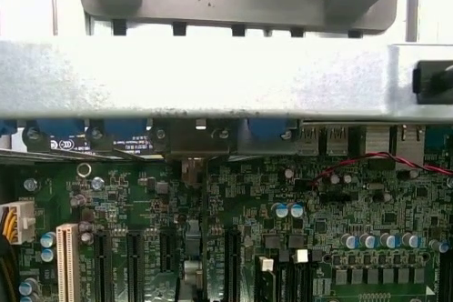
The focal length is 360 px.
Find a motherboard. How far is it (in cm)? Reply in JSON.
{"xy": [327, 260], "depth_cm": 23.2}
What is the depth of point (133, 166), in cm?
22.4
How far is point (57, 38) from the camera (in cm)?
7.2
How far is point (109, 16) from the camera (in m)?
0.23
